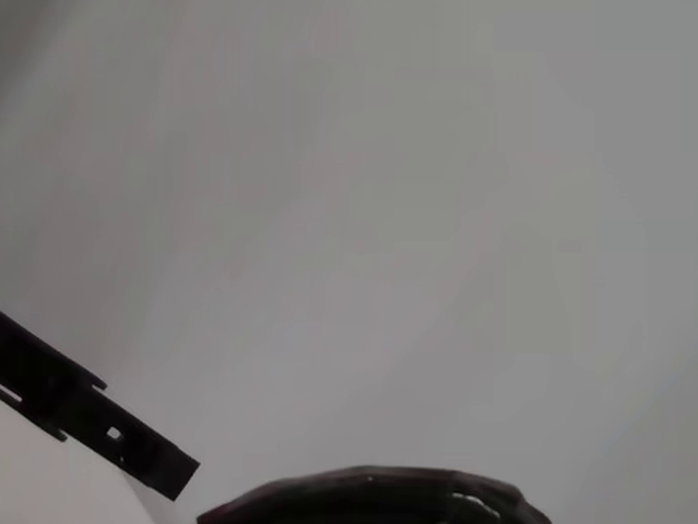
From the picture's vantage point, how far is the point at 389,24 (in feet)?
2.31

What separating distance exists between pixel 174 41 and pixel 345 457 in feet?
1.40

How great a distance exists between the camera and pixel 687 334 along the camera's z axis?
48.9cm

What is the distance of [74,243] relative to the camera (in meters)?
0.82

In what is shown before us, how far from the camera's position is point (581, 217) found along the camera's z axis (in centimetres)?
55.8

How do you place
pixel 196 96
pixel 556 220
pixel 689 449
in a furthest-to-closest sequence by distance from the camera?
pixel 196 96 → pixel 556 220 → pixel 689 449

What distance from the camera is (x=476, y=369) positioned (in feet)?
1.83

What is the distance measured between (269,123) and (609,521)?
0.41 metres

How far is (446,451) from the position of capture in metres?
0.54

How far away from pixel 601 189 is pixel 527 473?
173 mm

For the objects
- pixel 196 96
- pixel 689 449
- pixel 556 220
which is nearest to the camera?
pixel 689 449

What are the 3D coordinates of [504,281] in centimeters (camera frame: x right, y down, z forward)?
(9.4, 1.2, 57.2)

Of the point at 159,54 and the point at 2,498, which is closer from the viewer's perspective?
the point at 2,498

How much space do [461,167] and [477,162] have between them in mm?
12

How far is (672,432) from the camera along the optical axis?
0.47m

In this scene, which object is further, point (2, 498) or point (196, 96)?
point (196, 96)

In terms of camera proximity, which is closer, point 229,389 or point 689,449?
point 689,449

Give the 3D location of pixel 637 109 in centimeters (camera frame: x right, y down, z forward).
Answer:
(17.4, -9.2, 56.3)

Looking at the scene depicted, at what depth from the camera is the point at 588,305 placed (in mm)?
531

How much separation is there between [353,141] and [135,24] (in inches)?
11.86

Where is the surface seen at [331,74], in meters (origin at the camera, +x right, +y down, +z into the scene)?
(-0.013, -0.143, 0.720)

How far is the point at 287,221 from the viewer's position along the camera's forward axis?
0.70 meters

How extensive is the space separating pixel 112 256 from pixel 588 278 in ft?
1.35
